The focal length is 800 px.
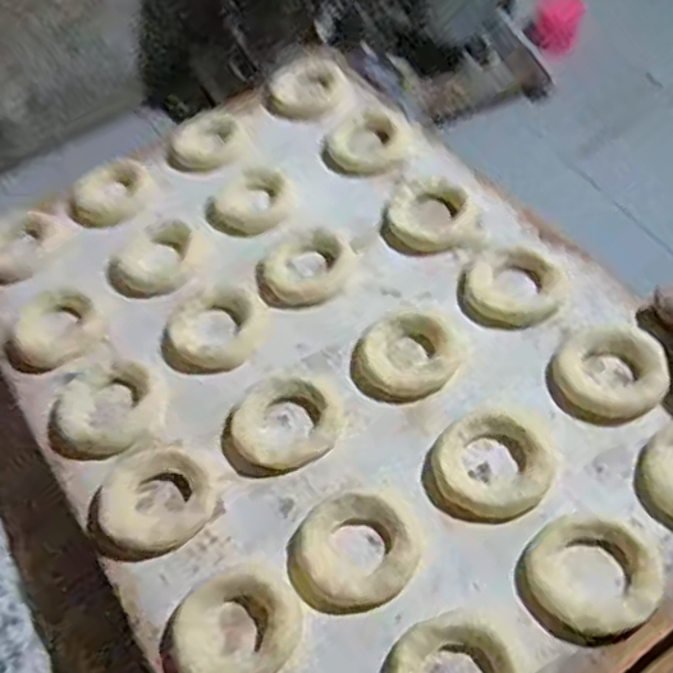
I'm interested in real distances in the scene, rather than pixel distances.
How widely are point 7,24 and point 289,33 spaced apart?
657 mm

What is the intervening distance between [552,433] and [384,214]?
9.45 inches

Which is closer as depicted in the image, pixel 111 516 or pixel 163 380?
pixel 111 516

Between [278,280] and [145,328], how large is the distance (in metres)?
0.108

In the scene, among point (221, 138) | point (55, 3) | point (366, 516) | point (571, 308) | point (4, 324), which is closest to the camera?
point (366, 516)

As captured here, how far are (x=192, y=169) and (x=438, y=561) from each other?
0.416 m

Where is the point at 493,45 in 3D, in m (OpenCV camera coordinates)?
(0.390, -0.724, 1.972)

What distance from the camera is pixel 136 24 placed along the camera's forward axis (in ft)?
6.155

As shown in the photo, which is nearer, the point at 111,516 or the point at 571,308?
the point at 111,516

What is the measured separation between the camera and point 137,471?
1.762ft

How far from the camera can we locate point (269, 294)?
24.57 inches

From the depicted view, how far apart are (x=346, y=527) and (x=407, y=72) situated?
173.0cm

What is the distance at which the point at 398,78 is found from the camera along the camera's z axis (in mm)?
1938

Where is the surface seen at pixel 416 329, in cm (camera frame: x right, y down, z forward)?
(5.9, -0.5, 58.4)

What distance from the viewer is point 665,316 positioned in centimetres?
55.1

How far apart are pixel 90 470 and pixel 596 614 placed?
33.9 centimetres

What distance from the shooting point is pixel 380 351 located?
1.881 ft

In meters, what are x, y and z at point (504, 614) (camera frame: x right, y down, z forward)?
(0.099, 0.163, 0.464)

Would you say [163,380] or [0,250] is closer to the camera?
[163,380]

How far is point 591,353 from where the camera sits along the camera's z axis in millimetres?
553

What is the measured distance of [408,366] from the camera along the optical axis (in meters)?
0.564

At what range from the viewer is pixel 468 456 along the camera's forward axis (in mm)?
522

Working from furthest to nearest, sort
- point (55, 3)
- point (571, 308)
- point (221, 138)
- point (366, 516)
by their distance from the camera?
point (55, 3) > point (221, 138) > point (571, 308) > point (366, 516)
